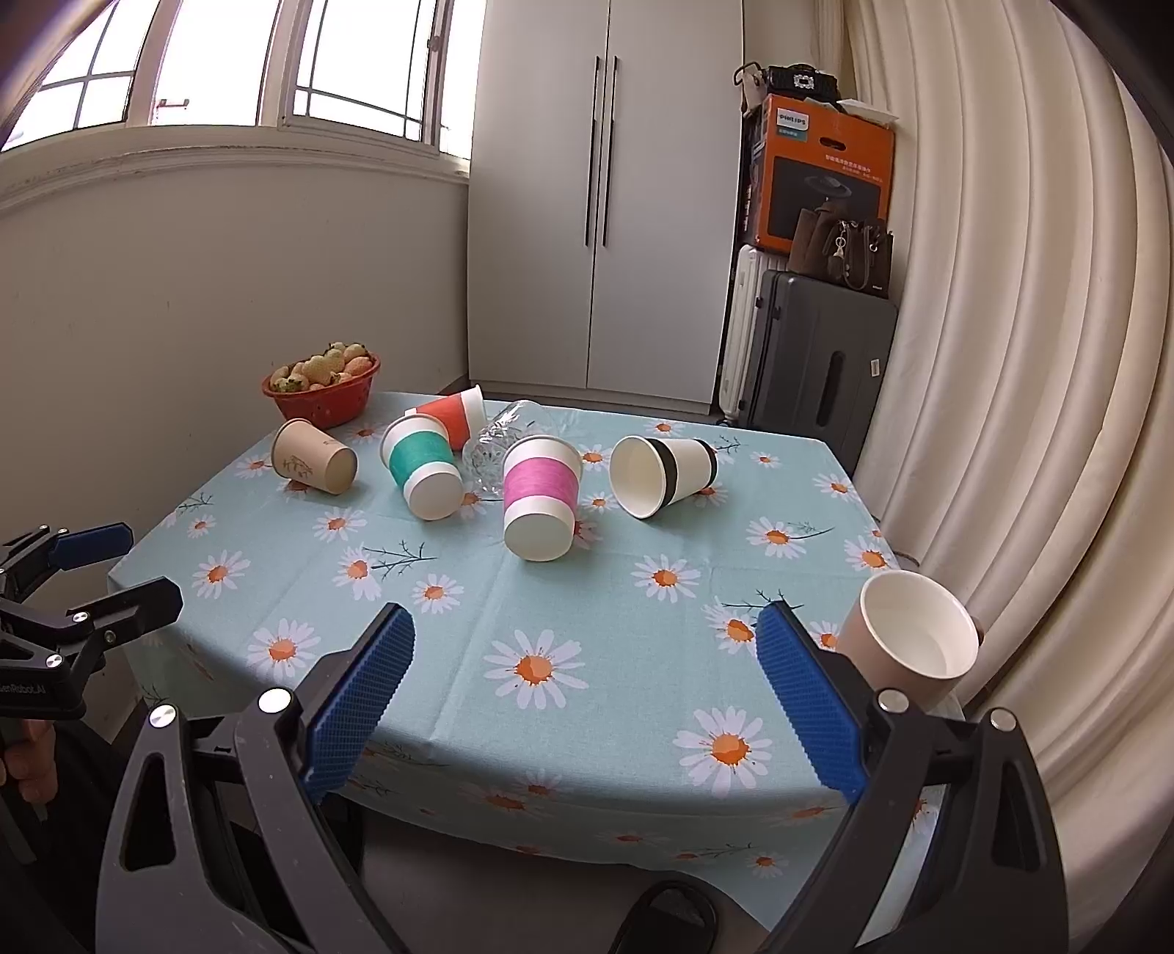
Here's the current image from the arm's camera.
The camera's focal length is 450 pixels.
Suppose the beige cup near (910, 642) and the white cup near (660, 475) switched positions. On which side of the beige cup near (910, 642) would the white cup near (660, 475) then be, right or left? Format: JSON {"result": "right"}
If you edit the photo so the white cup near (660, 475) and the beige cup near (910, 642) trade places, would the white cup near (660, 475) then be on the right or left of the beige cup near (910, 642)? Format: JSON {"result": "right"}
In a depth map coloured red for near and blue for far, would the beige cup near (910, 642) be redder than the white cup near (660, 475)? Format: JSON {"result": "yes"}
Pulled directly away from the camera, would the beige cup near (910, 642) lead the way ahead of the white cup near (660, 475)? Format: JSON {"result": "no"}
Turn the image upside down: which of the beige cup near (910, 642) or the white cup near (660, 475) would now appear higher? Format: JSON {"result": "the beige cup"}
